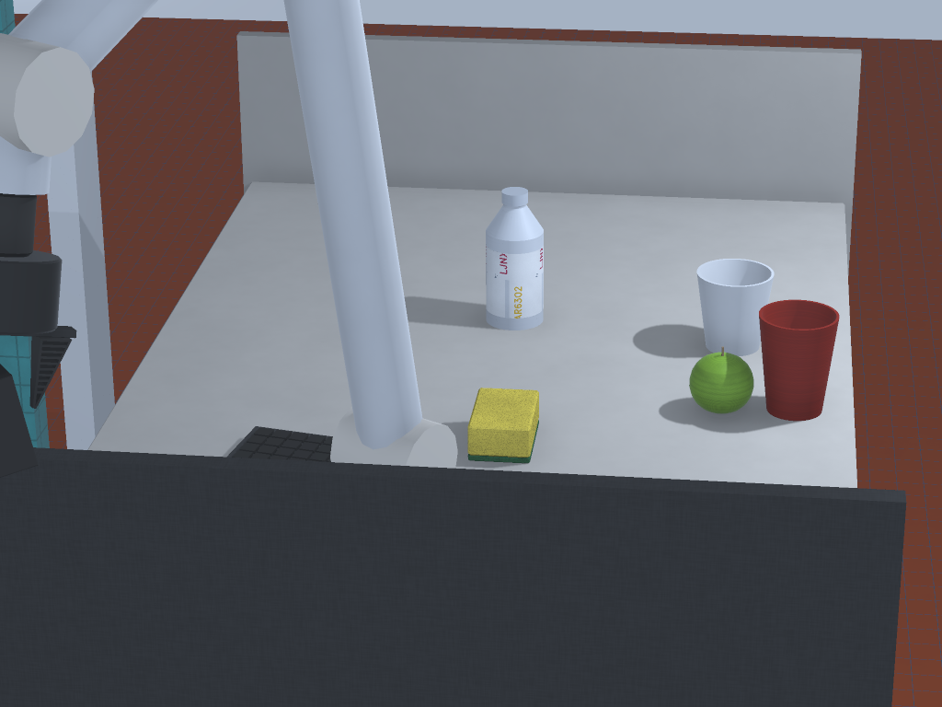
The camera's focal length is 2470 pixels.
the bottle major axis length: 0.5 ft
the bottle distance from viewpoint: 9.1 ft
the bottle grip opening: 0.2 ft
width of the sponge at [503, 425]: 0.2 ft
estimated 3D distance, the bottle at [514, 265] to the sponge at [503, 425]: 1.1 ft
